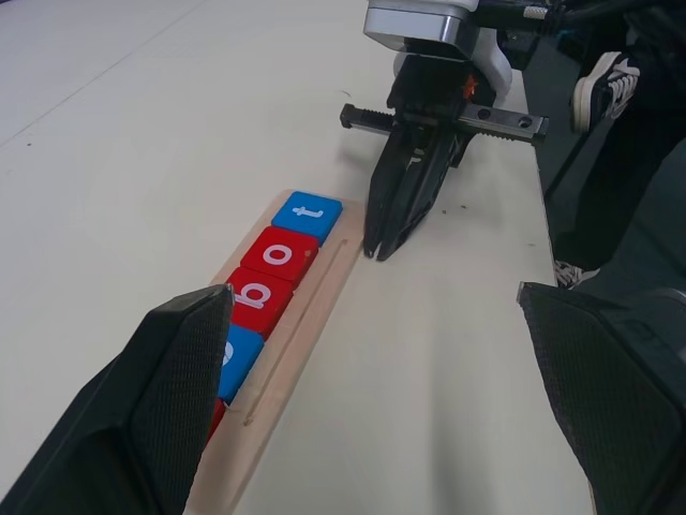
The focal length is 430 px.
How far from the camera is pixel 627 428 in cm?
6.6

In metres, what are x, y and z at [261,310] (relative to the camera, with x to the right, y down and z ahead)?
(-0.036, 0.023, 0.185)

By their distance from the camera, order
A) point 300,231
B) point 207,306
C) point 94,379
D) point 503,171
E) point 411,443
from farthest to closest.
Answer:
1. point 503,171
2. point 300,231
3. point 411,443
4. point 207,306
5. point 94,379

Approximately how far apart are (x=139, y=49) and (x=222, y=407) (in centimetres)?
42.0

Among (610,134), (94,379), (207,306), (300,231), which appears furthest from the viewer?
(610,134)

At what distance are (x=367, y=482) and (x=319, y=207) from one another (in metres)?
0.138

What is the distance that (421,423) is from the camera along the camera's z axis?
0.167 meters

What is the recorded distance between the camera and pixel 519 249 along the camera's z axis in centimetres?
23.2

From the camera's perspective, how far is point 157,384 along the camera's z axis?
64mm

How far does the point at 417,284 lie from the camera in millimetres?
213

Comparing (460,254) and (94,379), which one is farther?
(460,254)

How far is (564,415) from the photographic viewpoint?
85 mm

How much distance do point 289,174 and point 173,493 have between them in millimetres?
228

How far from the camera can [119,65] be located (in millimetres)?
408

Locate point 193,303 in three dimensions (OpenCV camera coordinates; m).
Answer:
(-0.030, 0.009, 0.084)

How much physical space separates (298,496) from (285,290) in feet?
0.273

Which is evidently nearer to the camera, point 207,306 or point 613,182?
point 207,306

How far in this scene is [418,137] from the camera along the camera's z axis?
235mm

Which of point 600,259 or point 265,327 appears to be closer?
point 265,327

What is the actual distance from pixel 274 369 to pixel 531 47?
0.697ft

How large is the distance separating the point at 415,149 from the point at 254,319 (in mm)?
129

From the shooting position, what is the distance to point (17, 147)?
0.309 m

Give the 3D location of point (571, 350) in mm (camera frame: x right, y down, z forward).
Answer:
(44, 18, 82)
